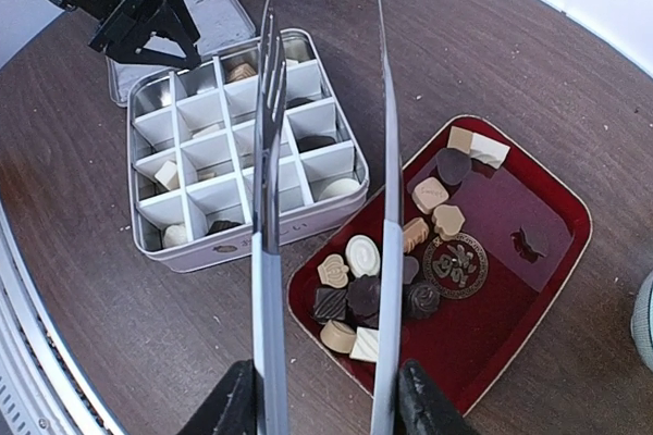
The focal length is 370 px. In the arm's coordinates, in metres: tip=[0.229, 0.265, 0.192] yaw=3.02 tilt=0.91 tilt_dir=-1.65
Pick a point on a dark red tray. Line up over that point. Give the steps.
Dark red tray: at (475, 334)
Where the gripper would land: (339, 367)
Offset right in the picture ≈ 0.105 m
Offset up in the picture ≈ 0.017 m
Picture right, in the arm's axes = (cos(yaw), sin(yaw)) = (cos(3.02), sin(3.02)) = (-0.993, 0.121)
Picture up, in the arm's axes = (-sin(yaw), cos(yaw)) = (-0.121, -0.993)
Move = offset right · picture right + offset up · picture up = 0.105 · (-0.993, 0.121) + 0.017 · (-0.121, -0.993) = (-0.106, -0.004) m
New position = tip + move = (0.229, 0.265) + (-0.106, -0.004) = (0.123, 0.261) m
Distance to move = √((-0.106)² + (-0.004)²) = 0.106 m
Lined up before moving (within 0.02 m)? 0.106 ≥ 0.02, so no
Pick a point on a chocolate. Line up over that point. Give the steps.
Chocolate: at (421, 296)
Where the gripper would land: (339, 367)
Offset right in the picture ≈ 0.061 m
Offset up in the picture ≈ 0.049 m
Picture right, in the arm's axes = (cos(yaw), sin(yaw)) = (cos(3.02), sin(3.02)) = (-0.993, 0.121)
Picture up, in the arm's axes = (-sin(yaw), cos(yaw)) = (-0.121, -0.993)
Move = offset right · picture right + offset up · picture up = 0.061 · (-0.993, 0.121) + 0.049 · (-0.121, -0.993) = (-0.067, -0.041) m
New position = tip + move = (0.229, 0.265) + (-0.067, -0.041) = (0.162, 0.224) m
Distance to move = √((-0.067)² + (-0.041)²) = 0.079 m
Lined up before moving (within 0.02 m)? 0.079 ≥ 0.02, so no
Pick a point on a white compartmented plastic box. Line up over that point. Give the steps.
White compartmented plastic box: at (173, 106)
Where the gripper would land: (339, 367)
Offset right in the picture ≈ -0.139 m
Offset up in the picture ≈ 0.208 m
Picture right, in the arm's axes = (cos(yaw), sin(yaw)) = (cos(3.02), sin(3.02)) = (-0.993, 0.121)
Picture up, in the arm's axes = (-sin(yaw), cos(yaw)) = (-0.121, -0.993)
Move = offset right · picture right + offset up · picture up = -0.139 · (-0.993, 0.121) + 0.208 · (-0.121, -0.993) = (0.113, -0.223) m
New position = tip + move = (0.229, 0.265) + (0.113, -0.223) = (0.342, 0.042) m
Distance to move = √(0.113² + (-0.223)²) = 0.250 m
Lined up before moving (within 0.02 m)? 0.250 ≥ 0.02, so no
